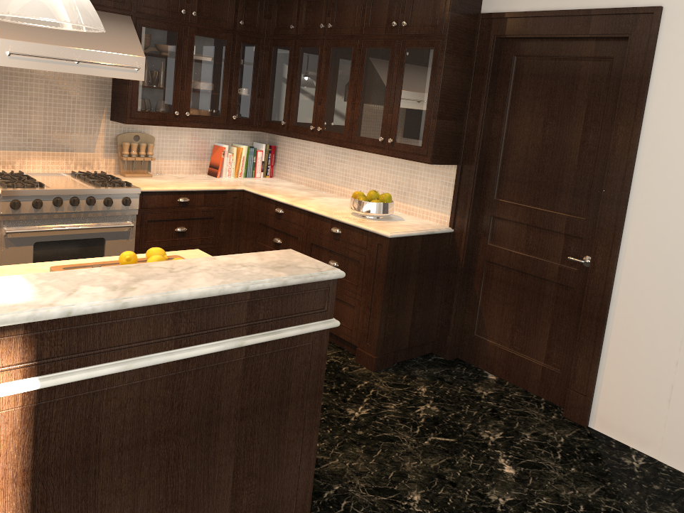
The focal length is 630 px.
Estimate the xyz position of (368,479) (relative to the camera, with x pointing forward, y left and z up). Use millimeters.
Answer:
(2969, -121, -1012)

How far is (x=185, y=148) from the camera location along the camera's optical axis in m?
5.32

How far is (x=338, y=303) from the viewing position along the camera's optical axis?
434 centimetres

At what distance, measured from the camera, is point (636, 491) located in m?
3.12

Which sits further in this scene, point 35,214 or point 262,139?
point 262,139

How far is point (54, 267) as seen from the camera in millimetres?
2447

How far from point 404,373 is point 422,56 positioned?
2.05 metres

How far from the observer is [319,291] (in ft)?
7.33

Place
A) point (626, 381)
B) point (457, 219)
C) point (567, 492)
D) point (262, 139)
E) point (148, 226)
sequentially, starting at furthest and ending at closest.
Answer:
1. point (262, 139)
2. point (148, 226)
3. point (457, 219)
4. point (626, 381)
5. point (567, 492)

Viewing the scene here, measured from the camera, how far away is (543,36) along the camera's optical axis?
3.64 m

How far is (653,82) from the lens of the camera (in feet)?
10.6

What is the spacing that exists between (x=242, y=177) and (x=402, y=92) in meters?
1.96

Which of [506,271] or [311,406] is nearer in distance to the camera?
[311,406]

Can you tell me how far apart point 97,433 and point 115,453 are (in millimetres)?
97

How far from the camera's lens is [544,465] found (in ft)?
10.7

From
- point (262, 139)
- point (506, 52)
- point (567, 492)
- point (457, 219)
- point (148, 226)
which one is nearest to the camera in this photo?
point (567, 492)

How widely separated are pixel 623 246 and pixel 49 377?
2.92 metres

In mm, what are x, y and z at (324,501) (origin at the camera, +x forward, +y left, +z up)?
(2780, 74, -1038)

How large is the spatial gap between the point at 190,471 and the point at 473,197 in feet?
8.88

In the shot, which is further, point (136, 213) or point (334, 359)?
point (136, 213)

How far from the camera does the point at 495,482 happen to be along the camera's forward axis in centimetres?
306

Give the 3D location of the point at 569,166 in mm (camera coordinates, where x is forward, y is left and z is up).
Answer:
(3708, -1355, 535)

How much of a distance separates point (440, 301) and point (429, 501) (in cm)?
175
